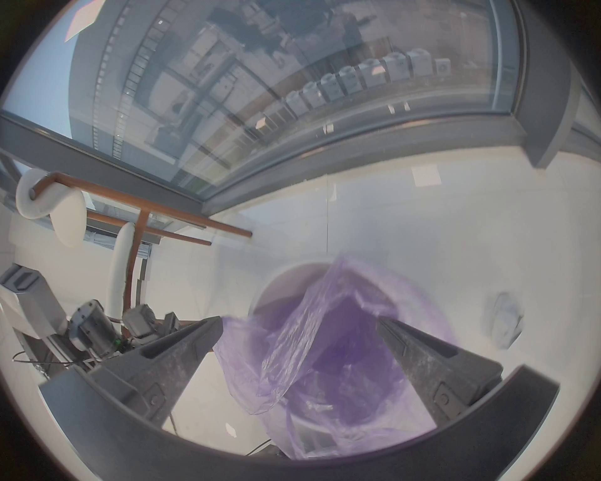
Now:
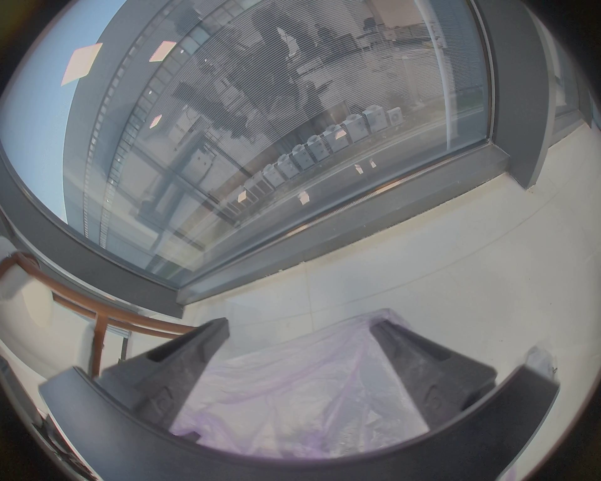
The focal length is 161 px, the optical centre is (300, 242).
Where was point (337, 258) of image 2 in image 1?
[356, 175]
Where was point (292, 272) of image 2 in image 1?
[314, 183]
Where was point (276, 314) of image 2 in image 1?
[297, 217]
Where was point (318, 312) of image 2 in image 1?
[333, 216]
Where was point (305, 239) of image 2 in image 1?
[331, 155]
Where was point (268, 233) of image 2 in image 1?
[297, 148]
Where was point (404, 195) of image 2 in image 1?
[422, 133]
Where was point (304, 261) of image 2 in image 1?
[327, 174]
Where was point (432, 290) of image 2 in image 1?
[429, 213]
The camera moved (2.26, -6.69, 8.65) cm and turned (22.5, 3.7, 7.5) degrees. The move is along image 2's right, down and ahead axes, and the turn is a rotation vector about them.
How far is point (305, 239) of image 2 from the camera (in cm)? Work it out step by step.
Match in image 1: (331, 155)
Lens distortion: too large to triangulate
Depth by eye ≈ 39.4 cm
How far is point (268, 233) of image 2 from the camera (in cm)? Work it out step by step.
Match in image 1: (297, 148)
Lens distortion: too large to triangulate
Depth by eye ≈ 47.2 cm
